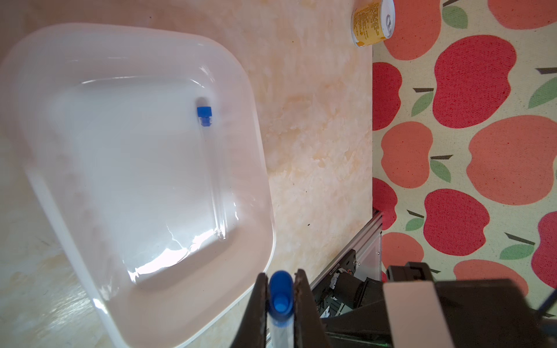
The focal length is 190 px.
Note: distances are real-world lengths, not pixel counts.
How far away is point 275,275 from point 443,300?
0.068 meters

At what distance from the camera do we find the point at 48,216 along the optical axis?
114mm

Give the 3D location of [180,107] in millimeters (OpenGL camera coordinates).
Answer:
(-103, 65, -212)

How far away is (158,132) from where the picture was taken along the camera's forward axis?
0.201 metres

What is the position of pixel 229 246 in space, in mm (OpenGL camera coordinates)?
(-63, -97, -267)

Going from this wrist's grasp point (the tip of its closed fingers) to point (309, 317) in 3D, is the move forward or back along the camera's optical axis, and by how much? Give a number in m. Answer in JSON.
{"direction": "back", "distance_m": 0.028}

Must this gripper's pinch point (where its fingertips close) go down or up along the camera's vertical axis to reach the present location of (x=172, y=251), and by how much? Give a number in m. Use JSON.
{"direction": "down", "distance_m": 0.037}

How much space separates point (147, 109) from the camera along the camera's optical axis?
7.56 inches

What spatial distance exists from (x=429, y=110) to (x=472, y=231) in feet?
1.047

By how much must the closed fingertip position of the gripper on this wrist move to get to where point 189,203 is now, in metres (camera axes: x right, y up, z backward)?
(-0.101, 0.014, -0.134)

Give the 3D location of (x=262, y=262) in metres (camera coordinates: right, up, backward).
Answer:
(-0.015, -0.105, -0.240)

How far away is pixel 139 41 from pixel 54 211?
11.5 centimetres

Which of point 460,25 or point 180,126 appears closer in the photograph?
point 180,126

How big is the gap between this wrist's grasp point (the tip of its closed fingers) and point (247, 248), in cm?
17.8

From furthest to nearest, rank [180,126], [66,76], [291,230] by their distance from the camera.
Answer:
[291,230]
[180,126]
[66,76]

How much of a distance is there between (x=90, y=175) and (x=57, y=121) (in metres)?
0.045

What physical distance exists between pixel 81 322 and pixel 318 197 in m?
0.364

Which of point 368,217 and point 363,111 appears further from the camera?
point 368,217

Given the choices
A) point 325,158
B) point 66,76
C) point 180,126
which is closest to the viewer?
point 66,76

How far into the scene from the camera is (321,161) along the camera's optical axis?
40.6 centimetres

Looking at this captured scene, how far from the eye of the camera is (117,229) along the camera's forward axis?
18.7 cm

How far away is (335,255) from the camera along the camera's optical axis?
0.490 m

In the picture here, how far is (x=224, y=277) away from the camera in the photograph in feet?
0.794

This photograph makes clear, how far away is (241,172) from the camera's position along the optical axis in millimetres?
247

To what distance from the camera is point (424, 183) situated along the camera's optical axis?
565mm

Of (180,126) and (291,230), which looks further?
(291,230)

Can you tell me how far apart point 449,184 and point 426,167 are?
0.064 meters
